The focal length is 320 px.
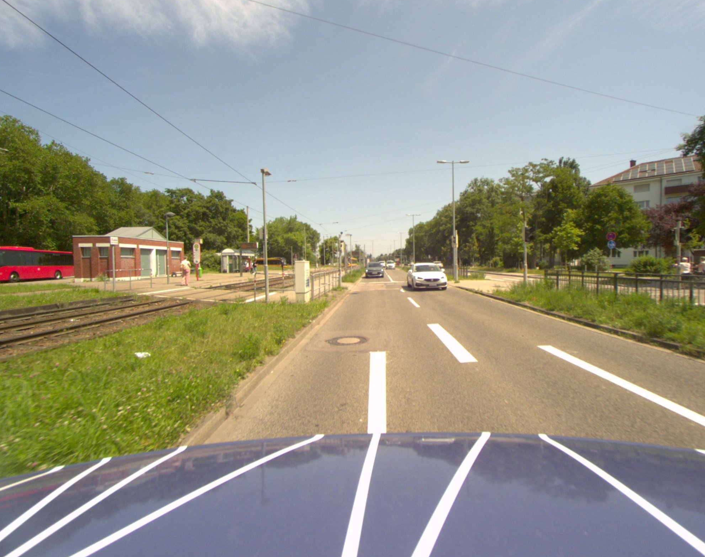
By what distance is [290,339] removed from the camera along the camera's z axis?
649 centimetres

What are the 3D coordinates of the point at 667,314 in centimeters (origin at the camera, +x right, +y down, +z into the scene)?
(558, 64, 529)

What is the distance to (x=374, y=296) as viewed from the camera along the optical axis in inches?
622

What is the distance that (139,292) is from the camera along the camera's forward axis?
1691cm

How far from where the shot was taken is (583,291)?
8.24 meters

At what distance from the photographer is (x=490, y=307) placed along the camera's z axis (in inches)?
382

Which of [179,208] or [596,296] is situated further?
[179,208]

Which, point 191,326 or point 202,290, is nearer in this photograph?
point 191,326

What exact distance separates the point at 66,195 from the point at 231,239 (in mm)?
25286

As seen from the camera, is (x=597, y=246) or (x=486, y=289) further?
(x=597, y=246)

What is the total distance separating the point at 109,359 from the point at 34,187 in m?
67.4

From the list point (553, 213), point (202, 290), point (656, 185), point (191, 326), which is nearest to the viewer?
point (191, 326)

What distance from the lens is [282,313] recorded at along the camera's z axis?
29.5 ft

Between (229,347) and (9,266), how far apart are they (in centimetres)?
3591

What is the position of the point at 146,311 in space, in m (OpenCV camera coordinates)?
(-7.13, 1.13, 12.01)

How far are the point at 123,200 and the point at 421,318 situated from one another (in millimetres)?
85908

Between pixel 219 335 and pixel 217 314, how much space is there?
2352 mm

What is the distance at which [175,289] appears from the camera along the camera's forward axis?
743 inches

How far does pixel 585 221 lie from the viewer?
37206mm

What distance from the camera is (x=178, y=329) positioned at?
262 inches

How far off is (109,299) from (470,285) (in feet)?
52.1

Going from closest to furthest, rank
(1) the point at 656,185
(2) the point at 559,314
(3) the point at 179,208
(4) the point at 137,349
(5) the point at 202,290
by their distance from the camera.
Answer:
(4) the point at 137,349, (2) the point at 559,314, (5) the point at 202,290, (1) the point at 656,185, (3) the point at 179,208

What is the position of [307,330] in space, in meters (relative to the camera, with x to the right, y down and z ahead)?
(-0.97, 1.18, 7.47)
